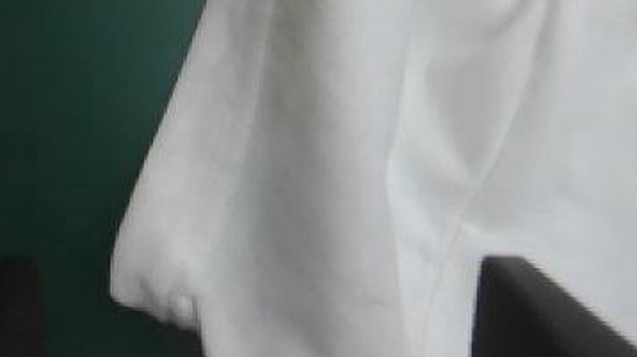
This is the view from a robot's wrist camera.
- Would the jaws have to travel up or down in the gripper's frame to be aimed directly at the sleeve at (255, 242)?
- down
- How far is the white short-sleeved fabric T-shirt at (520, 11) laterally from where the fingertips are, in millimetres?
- right: 64 mm
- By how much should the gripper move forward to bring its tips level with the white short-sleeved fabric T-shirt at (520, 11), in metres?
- about 0.109 m
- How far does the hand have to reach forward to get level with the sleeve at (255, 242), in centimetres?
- about 7.7 cm
